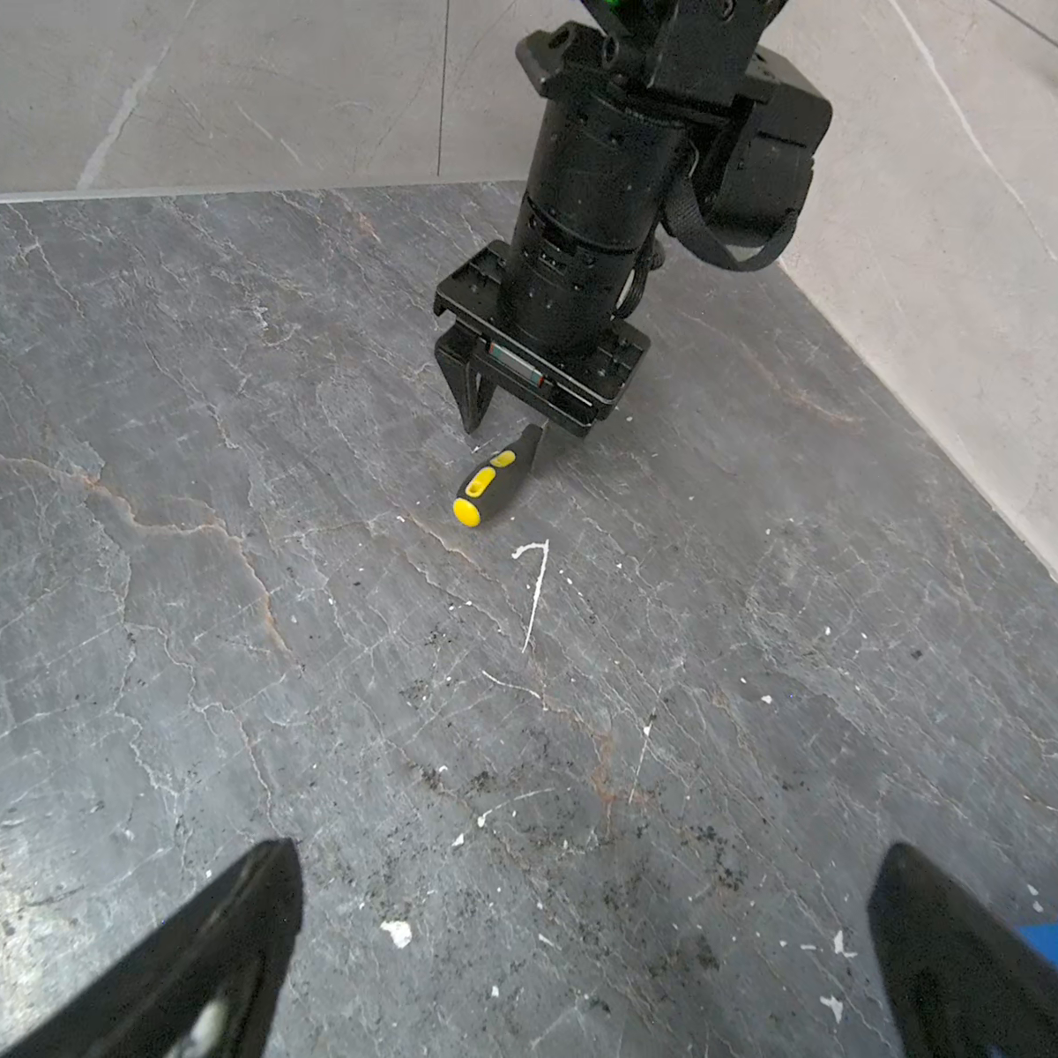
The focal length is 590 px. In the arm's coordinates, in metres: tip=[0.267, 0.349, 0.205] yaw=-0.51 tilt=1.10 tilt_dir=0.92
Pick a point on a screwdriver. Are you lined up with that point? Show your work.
Screwdriver: at (487, 490)
Where the gripper would land, going straight down: (460, 933)
Gap right in the image ≈ -0.011 m, ignoring height (the point only appears right of the landing spot because of the viewpoint)
Gap up in the image ≈ 0.201 m
Image right, in the arm's axes = (cos(yaw), sin(yaw)) = (cos(-0.51), sin(-0.51)) = (0.873, -0.488)
Image up, in the arm's axes = (-sin(yaw), cos(yaw)) = (0.488, 0.873)
Move = gap right × image right + gap up × image up = -0.011 × (0.873, -0.488) + 0.201 × (0.488, 0.873) = (0.088, 0.181) m
Target = tip + move = (0.267, 0.349) + (0.088, 0.181) = (0.355, 0.530) m
Length of the move = √(0.088² + 0.181²) = 0.201 m
Lined up (within 0.02 m)? 0.201 ≥ 0.02, so no
